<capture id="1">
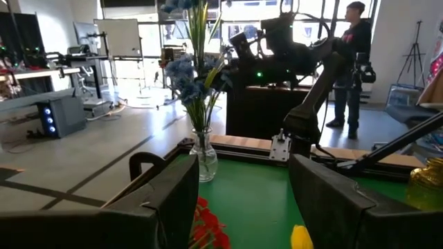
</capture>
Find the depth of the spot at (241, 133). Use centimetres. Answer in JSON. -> {"estimate_cm": 189}
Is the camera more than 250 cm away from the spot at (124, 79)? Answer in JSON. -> {"estimate": true}
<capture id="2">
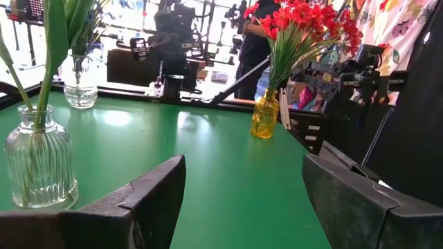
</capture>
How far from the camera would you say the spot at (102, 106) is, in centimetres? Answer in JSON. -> {"estimate_cm": 60}
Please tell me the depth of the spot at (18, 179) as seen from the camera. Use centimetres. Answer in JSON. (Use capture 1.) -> {"estimate_cm": 204}
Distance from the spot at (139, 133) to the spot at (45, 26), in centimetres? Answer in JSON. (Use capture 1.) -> {"estimate_cm": 268}
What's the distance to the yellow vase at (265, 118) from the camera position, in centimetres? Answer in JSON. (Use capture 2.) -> {"estimate_cm": 60}
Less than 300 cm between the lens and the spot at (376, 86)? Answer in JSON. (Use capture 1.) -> {"estimate": false}
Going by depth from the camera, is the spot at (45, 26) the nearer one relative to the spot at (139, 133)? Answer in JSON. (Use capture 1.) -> {"estimate": false}
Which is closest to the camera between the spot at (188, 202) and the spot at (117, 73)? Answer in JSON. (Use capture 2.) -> {"estimate": "spot at (188, 202)"}
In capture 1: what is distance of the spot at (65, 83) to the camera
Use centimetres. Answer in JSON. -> {"estimate_cm": 340}
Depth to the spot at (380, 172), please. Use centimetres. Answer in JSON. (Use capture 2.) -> {"estimate_cm": 220}
